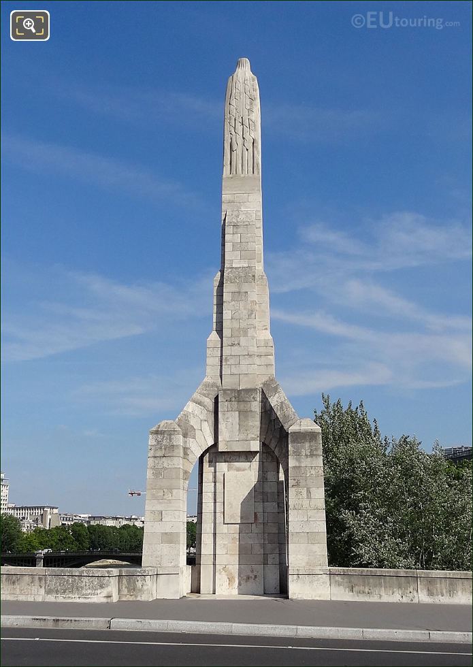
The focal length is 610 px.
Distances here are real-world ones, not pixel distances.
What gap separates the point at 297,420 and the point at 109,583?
21.0 feet

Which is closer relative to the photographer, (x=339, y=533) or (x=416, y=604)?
(x=416, y=604)

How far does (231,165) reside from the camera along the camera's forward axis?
21094 mm

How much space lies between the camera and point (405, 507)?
963 inches

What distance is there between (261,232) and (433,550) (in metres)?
13.9

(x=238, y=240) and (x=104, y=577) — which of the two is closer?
(x=104, y=577)

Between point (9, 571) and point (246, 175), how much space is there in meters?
14.0

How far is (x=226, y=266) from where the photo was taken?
19797mm

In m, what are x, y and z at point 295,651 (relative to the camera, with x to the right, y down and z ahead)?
(0.90, 4.89, 9.36)

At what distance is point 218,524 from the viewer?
57.4 ft

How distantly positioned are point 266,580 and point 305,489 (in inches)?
121

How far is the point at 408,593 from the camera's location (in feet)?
47.0

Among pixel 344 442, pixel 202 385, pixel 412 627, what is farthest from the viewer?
pixel 344 442

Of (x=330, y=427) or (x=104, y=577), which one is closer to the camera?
(x=104, y=577)

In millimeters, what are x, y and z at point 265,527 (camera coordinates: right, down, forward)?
(836, 5534, 17391)

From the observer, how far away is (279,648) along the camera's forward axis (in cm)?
961

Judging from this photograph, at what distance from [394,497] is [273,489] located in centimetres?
919

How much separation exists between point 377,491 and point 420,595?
36.6ft

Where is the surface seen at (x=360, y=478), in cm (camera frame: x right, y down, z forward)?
(527, 619, 2591)

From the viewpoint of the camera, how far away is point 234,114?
70.7 feet

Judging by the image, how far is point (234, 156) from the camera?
833 inches

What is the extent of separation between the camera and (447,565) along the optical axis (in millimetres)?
23547

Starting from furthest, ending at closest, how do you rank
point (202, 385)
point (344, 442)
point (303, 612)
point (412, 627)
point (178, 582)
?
point (344, 442) → point (202, 385) → point (178, 582) → point (303, 612) → point (412, 627)
